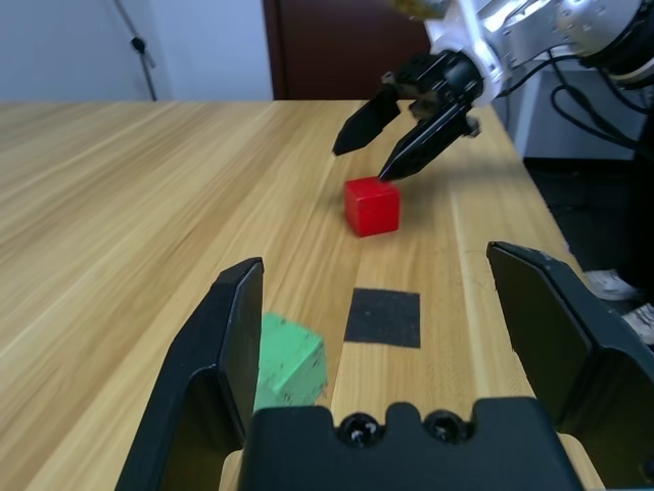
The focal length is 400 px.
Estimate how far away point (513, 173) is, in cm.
45.8
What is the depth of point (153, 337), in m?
0.267
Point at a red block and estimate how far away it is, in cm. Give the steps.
Location: (371, 198)
Opposite edges: (368, 178), (377, 233)
Apparent span = √((377 − 368)² + (233 − 178)²) = 56 px
Physical span ≈ 5.2 cm
Distance = focal length × physical span / apparent span = 400 × 5.2 / 56 = 37.1 cm
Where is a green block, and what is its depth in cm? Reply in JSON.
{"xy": [291, 355], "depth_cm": 20.2}
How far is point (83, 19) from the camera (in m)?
1.402
